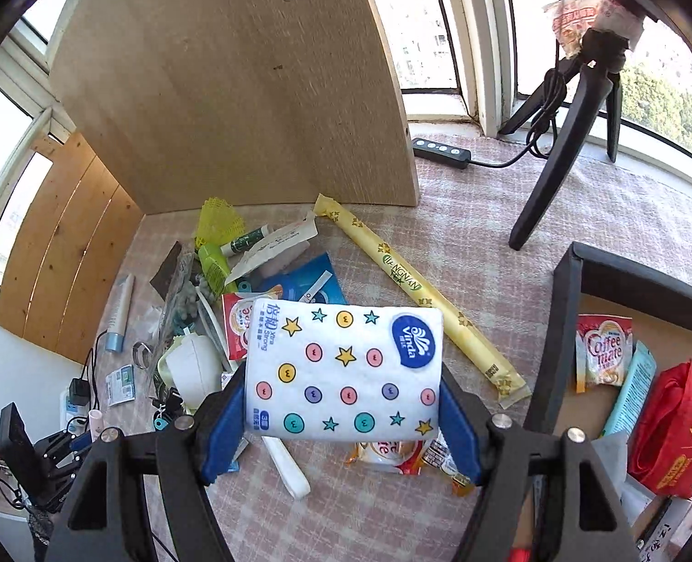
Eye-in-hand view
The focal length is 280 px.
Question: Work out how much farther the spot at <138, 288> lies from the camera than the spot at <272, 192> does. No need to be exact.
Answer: That's about 0.08 meters.

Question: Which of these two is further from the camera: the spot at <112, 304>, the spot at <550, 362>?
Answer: The spot at <112, 304> is the more distant one.

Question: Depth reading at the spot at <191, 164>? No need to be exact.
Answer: Roughly 0.30 meters from the viewpoint.

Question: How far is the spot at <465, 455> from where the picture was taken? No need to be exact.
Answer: The spot at <465, 455> sits about 0.07 meters away.

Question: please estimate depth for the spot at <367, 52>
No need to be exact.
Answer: The camera is 0.14 meters from the spot at <367, 52>.

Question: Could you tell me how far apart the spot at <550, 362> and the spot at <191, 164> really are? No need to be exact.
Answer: Estimated: 0.42 meters.

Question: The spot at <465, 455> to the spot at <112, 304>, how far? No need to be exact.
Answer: Looks like 0.61 meters.

